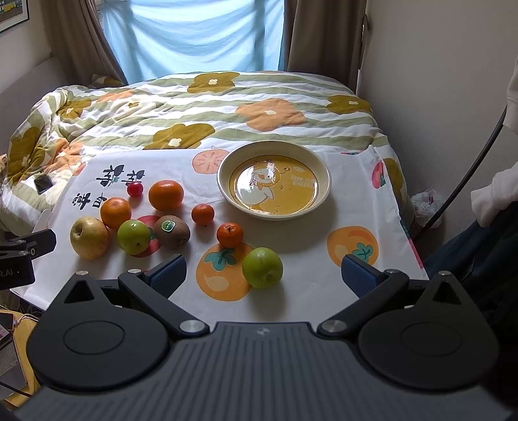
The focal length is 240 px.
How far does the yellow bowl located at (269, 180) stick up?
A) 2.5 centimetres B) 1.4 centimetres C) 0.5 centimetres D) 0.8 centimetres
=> A) 2.5 centimetres
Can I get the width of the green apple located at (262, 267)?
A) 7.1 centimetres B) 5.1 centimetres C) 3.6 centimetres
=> B) 5.1 centimetres
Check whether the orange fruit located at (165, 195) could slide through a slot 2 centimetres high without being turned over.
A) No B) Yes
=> A) No
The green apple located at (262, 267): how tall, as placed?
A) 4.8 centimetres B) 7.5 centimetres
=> A) 4.8 centimetres
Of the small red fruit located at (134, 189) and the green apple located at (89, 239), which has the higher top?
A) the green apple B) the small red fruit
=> A) the green apple
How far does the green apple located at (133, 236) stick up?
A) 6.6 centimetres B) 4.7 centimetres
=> B) 4.7 centimetres
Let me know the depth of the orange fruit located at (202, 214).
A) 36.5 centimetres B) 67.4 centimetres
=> A) 36.5 centimetres
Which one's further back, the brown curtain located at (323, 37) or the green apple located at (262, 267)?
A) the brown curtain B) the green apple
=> A) the brown curtain
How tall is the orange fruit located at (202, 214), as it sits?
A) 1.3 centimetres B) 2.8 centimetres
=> B) 2.8 centimetres
